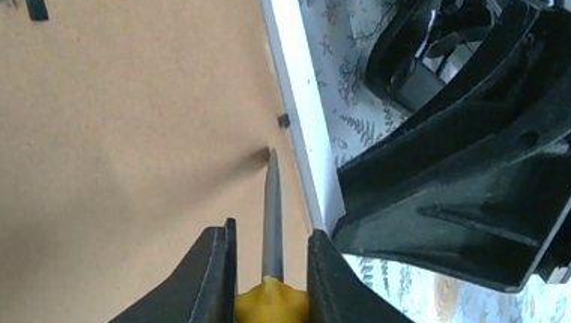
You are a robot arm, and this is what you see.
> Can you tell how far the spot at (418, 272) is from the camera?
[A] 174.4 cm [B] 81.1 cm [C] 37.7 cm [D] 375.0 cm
[C] 37.7 cm
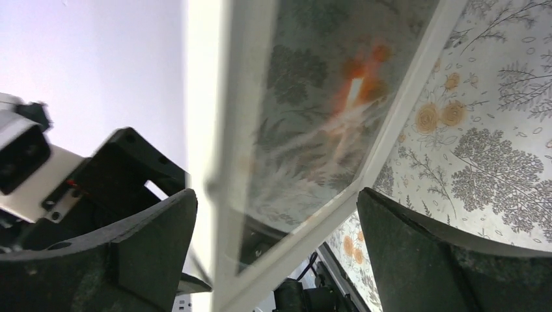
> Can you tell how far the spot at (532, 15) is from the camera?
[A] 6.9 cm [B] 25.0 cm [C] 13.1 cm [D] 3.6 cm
[B] 25.0 cm
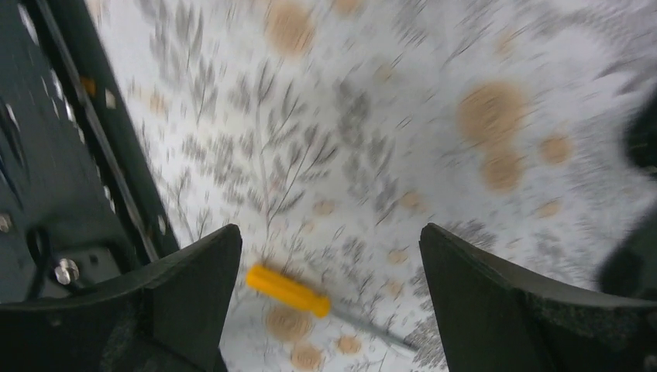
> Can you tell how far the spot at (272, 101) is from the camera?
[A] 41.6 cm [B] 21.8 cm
[B] 21.8 cm
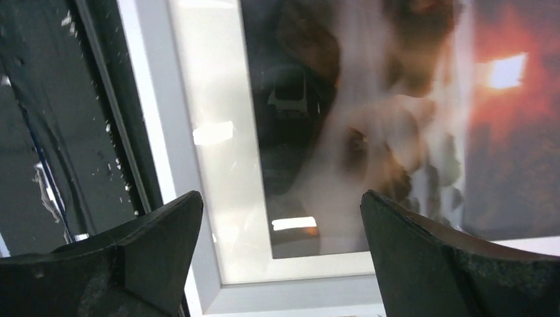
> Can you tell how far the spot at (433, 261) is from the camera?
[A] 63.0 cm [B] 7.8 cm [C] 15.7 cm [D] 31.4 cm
[B] 7.8 cm
